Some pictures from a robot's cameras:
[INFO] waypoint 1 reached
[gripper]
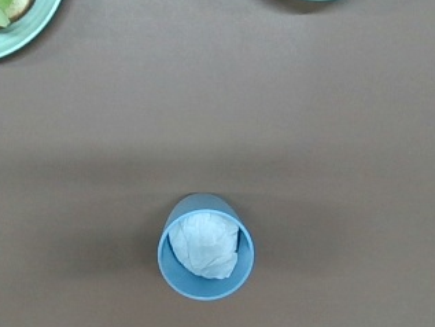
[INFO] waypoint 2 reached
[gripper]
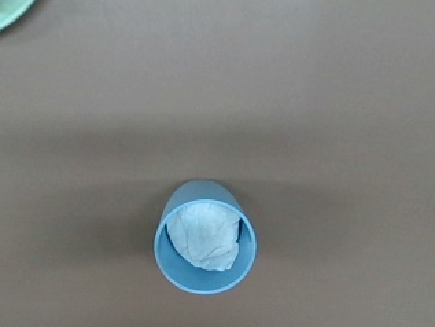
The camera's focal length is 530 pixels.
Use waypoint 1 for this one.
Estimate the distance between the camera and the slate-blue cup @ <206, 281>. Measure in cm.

approximately 47.5 centimeters

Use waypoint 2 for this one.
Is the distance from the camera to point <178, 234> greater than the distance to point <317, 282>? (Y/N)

N

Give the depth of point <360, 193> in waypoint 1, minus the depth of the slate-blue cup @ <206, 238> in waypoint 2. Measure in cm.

8.4 centimeters

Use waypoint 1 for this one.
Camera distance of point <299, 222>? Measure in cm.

approximately 54.5 centimeters

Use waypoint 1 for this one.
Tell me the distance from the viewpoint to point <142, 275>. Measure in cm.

approximately 54.4 centimeters

